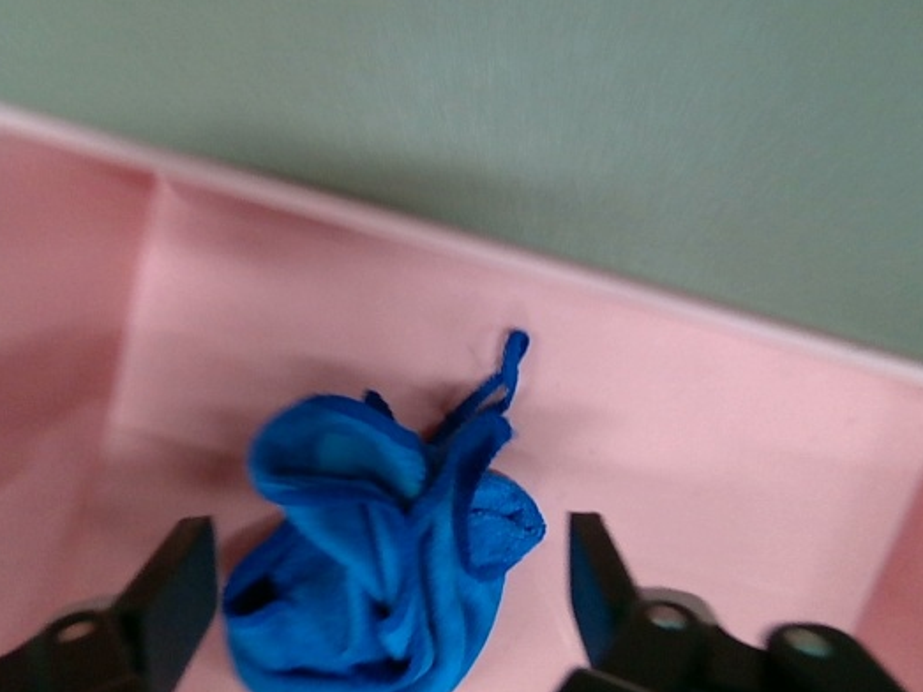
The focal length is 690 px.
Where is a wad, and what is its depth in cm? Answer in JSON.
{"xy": [383, 544], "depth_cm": 20.1}
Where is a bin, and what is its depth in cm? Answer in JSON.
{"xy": [717, 389], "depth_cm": 24.7}
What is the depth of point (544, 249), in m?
0.238
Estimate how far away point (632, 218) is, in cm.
23.5
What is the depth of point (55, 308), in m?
0.193
